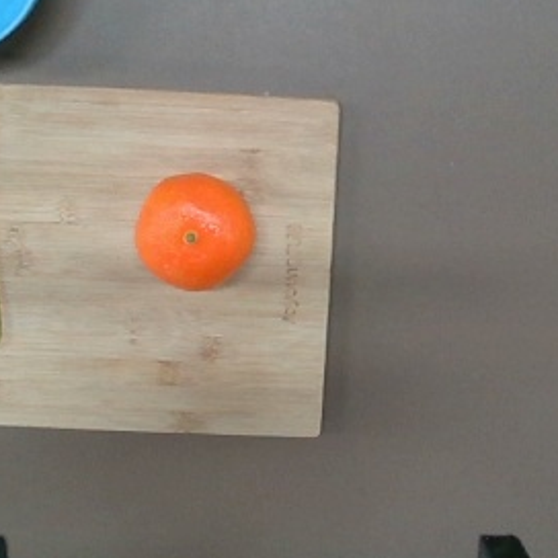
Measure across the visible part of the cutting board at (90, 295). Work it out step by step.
True size ≈ 23.7 cm
Endpoints: (84, 427), (100, 89)
Apparent size = √((100 − 84)² + (427 − 89)²) = 338 px
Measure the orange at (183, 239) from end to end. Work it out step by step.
True size ≈ 7.3 cm
Endpoints: (152, 271), (235, 189)
Apparent size = √((235 − 152)² + (271 − 189)²) = 117 px
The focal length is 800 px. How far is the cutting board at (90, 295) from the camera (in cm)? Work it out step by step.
Distance from the camera = focal length × true size / apparent size = 800 × 23.7 / 338 = 56.1 cm
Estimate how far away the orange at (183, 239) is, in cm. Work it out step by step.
Distance from the camera = focal length × true size / apparent size = 800 × 7.3 / 117 = 49.9 cm
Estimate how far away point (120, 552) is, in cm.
59.9
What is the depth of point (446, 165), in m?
0.549
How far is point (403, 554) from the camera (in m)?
0.605
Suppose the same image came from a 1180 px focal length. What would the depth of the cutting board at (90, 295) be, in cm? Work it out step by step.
Distance from the camera = focal length × true size / apparent size = 1180 × 23.7 / 338 = 82.7 cm
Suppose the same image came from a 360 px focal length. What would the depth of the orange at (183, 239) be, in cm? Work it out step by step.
Distance from the camera = focal length × true size / apparent size = 360 × 7.3 / 117 = 22.5 cm
